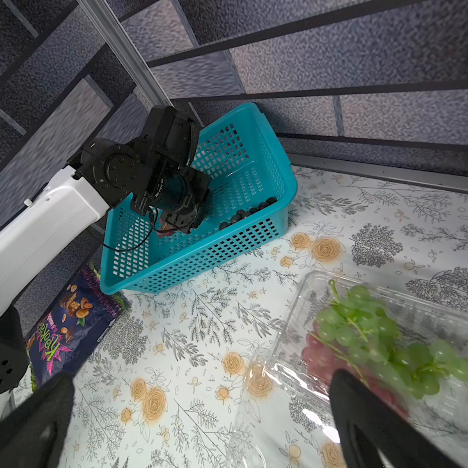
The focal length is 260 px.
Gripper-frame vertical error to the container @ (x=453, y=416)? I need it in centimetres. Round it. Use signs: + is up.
-16
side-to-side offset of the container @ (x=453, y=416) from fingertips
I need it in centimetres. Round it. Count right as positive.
+24
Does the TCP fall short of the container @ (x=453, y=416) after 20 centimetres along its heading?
no
